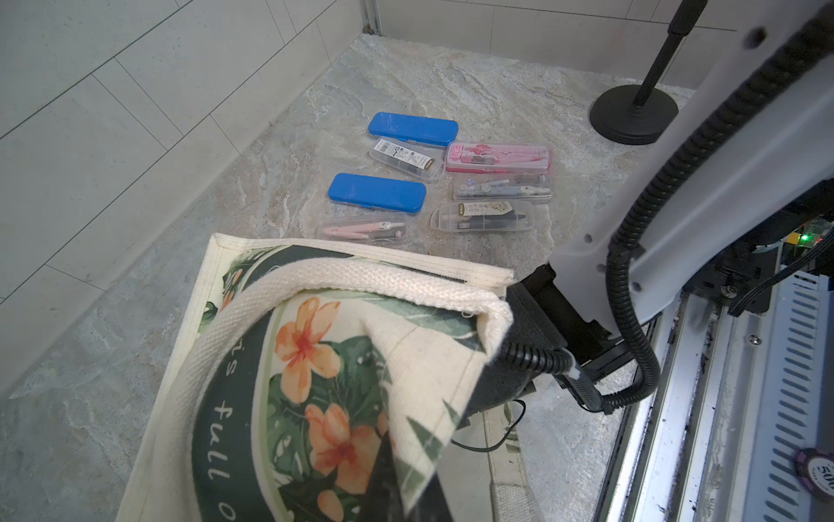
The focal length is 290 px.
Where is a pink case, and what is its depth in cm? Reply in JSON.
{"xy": [496, 158], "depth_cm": 45.5}
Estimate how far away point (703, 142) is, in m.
0.103
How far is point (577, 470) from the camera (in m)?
0.280
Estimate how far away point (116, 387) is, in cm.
39.1
